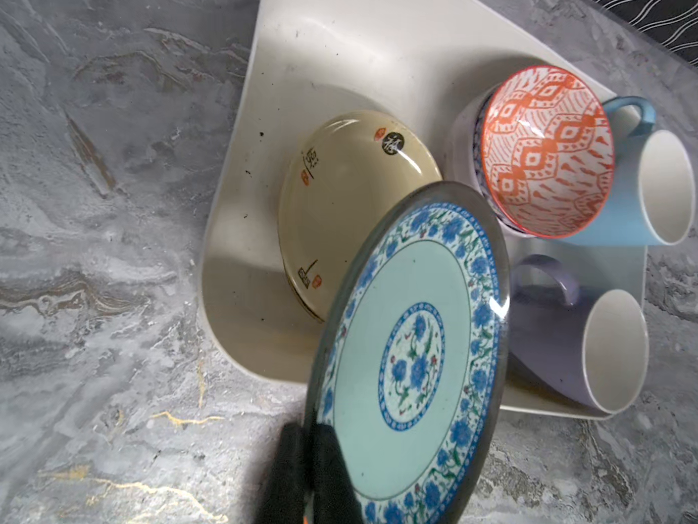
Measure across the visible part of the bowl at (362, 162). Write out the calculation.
Actual size ≈ 13.6 cm
Edge pixels: (284, 267), (403, 124)
Size in pixels = √((403 - 284)² + (267 - 124)²) = 186 px
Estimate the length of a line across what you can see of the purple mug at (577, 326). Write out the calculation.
Actual size ≈ 7.7 cm
Edge pixels: (550, 386), (595, 289)
Size in pixels = √((595 - 550)² + (386 - 289)²) = 107 px
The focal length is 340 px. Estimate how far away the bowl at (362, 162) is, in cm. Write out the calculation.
Distance = focal length · actual size / size in pixels = 340 · 13.6 / 186 = 24.9 cm
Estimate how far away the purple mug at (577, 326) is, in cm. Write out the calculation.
Distance = focal length · actual size / size in pixels = 340 · 7.7 / 107 = 24.5 cm
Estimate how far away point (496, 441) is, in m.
0.330
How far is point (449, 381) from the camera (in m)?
0.172
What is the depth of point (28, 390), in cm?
19.6
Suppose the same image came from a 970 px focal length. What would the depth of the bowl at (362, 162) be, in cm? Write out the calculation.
Distance = focal length · actual size / size in pixels = 970 · 13.6 / 186 = 70.9 cm
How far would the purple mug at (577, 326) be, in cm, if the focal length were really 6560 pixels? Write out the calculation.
Distance = focal length · actual size / size in pixels = 6560 · 7.7 / 107 = 472.1 cm
